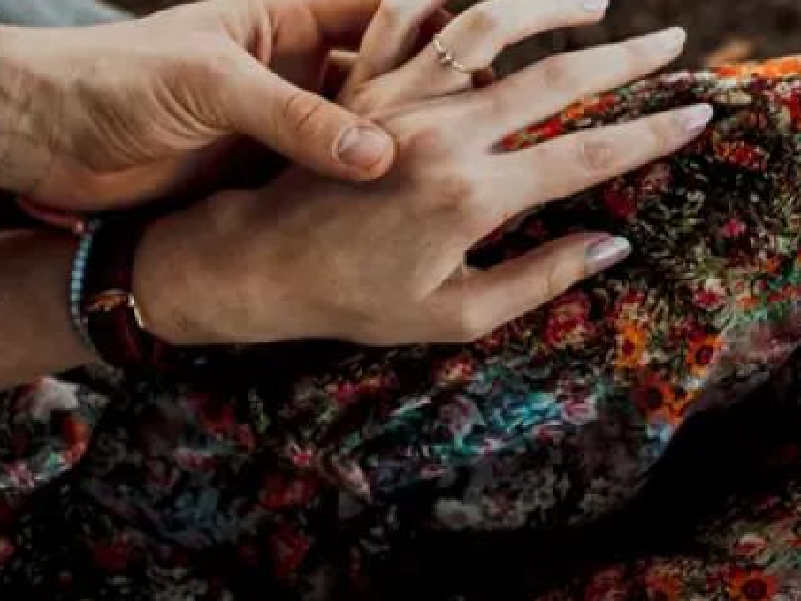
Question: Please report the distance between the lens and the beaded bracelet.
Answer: The range from the camera to the beaded bracelet is 769 millimetres.

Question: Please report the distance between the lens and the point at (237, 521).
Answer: The range from the camera to the point at (237, 521) is 774 millimetres.

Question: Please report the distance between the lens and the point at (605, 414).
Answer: The range from the camera to the point at (605, 414) is 748 millimetres.

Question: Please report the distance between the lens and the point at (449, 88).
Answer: The range from the camera to the point at (449, 88) is 754 millimetres.

